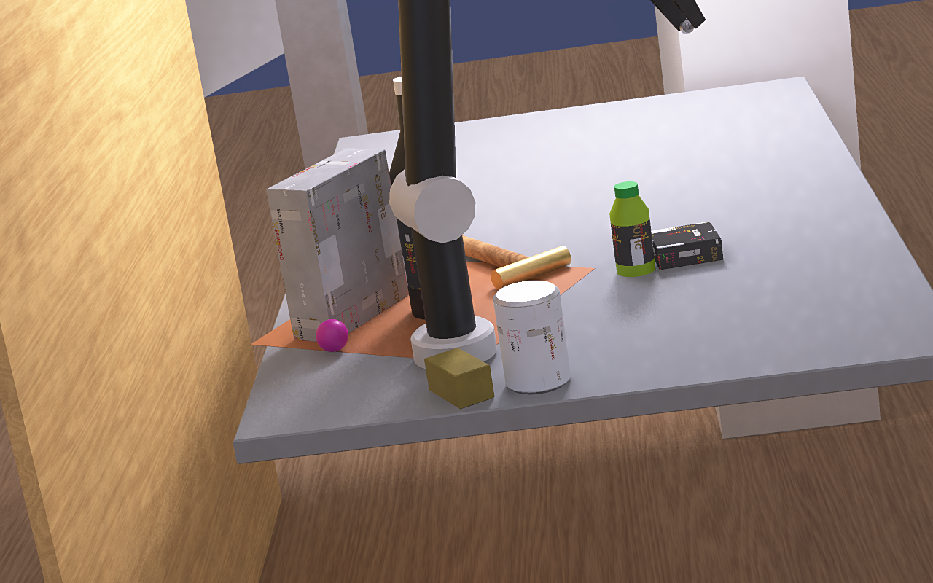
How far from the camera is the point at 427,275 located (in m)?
2.195

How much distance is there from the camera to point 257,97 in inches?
268.16

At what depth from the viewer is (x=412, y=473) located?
3596 mm

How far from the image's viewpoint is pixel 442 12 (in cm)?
210.6

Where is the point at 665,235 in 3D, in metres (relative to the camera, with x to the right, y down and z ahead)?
(0.258, -0.072, 2.471)

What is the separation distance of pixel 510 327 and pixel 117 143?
830 mm

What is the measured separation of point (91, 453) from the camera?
7.705 feet

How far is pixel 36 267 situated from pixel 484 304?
559 millimetres

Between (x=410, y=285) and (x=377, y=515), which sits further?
(x=377, y=515)

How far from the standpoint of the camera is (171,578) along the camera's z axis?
2667 millimetres

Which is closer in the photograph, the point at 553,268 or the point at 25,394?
the point at 25,394

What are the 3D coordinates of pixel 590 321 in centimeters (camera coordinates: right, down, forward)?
(15.0, 3.6, 230.1)

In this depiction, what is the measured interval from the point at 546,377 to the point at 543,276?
0.393m

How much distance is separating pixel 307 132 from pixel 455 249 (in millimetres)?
3386

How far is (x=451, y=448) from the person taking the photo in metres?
3.678

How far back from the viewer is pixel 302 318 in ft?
7.771

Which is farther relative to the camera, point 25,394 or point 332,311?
point 332,311
